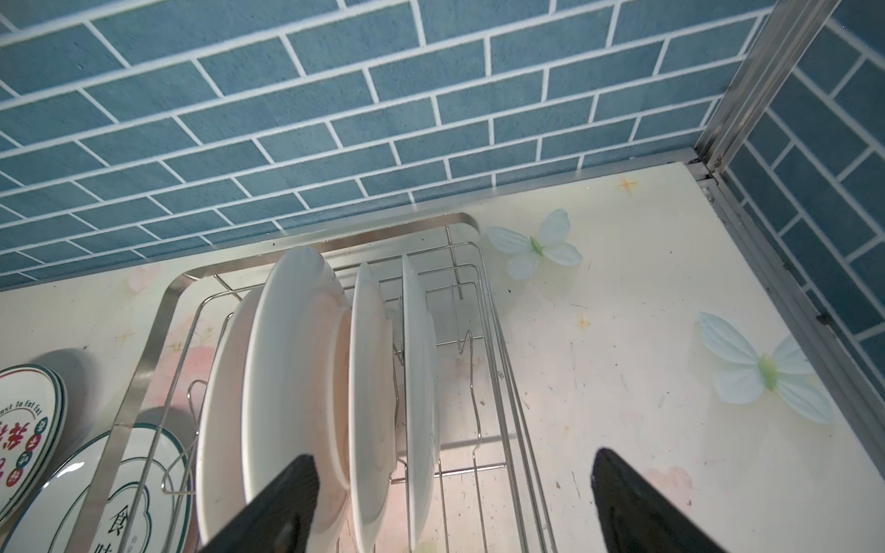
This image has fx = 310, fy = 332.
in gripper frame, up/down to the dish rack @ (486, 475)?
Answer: 18.1 cm down
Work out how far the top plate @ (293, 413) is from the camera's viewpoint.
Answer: 15.1 cm
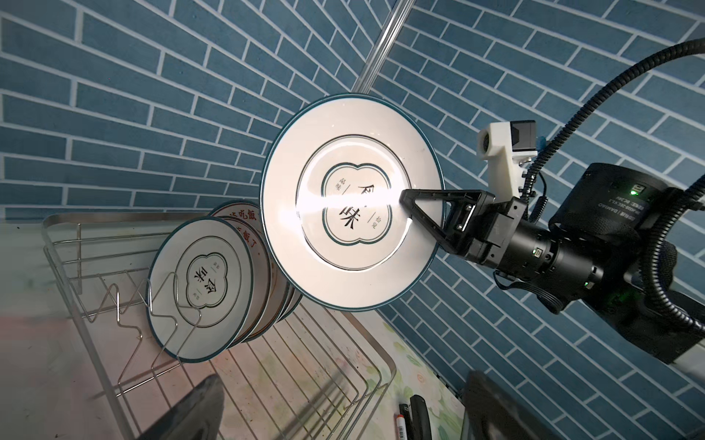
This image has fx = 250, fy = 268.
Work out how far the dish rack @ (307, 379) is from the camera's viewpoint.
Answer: 42.9 cm
